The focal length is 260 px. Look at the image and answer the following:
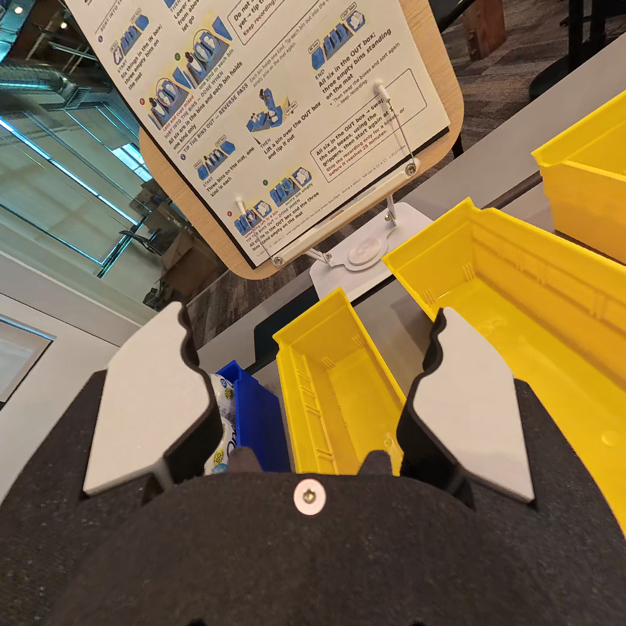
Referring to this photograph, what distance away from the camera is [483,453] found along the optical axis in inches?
2.41

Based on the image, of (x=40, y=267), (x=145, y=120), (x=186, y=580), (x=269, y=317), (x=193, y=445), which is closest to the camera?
(x=186, y=580)

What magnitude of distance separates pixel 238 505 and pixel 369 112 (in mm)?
356

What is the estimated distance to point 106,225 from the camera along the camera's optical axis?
163.59 inches

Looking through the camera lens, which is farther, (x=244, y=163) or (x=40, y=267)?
(x=40, y=267)

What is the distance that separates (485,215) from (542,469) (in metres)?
0.26

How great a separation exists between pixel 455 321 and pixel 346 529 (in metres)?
0.09

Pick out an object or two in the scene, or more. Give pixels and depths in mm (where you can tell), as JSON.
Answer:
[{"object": "white printed can", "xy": [221, 423]}, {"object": "grey table", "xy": [481, 176], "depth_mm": 423}, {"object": "blue box", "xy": [254, 417], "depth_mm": 317}, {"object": "large yellow bin", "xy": [528, 305], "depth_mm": 267}, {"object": "instruction board", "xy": [270, 112], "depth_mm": 295}, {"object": "white stand", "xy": [365, 250], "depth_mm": 467}]

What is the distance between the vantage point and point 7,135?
11.760ft

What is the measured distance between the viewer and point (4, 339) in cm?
228.6

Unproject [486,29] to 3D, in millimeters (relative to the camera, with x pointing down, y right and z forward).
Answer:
(-2217, 1358, 2054)

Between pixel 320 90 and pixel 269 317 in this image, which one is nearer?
pixel 320 90

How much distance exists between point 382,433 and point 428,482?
24.1 cm

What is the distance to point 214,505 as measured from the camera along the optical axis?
0.156ft

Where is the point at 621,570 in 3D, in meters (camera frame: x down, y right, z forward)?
(0.044, 0.052, 0.045)

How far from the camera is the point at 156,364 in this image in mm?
83

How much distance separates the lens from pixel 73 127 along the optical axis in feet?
15.90

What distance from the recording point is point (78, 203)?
3957 millimetres
